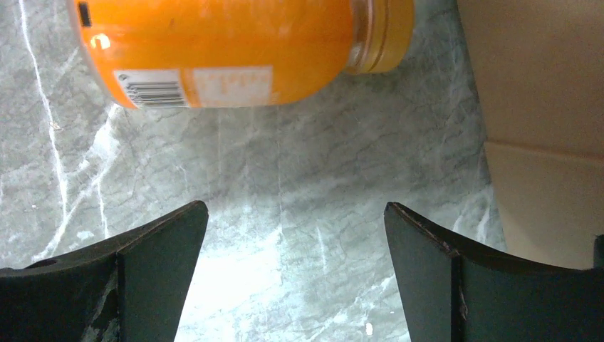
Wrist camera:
Estimate depth: the point at (x=540, y=177).
=> approx. 12.1 cm
The point at (x=570, y=137) vs the point at (x=417, y=60): is the first one farther from the camera?
=> no
Please compare the point at (x=212, y=204) and the point at (x=545, y=309) and say which is nearer to the camera.
=> the point at (x=545, y=309)
i need the depth for the point at (x=435, y=139)
=> approx. 16.9 cm
please estimate depth for the point at (x=54, y=263)
=> approx. 7.6 cm
How far is the point at (x=540, y=177) located from the point at (x=212, y=204)?
=> approx. 15.4 cm
